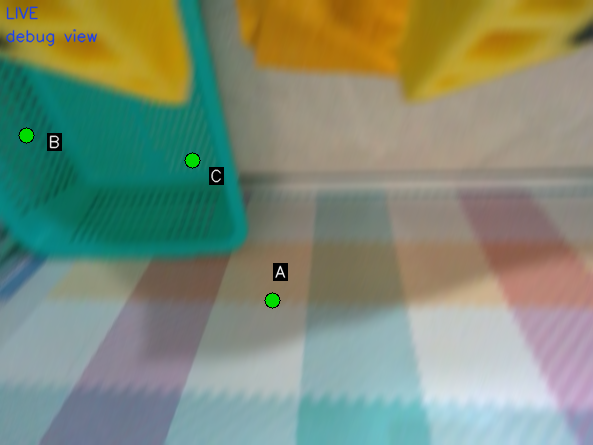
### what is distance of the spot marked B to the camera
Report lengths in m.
0.389

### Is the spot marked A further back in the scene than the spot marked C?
no

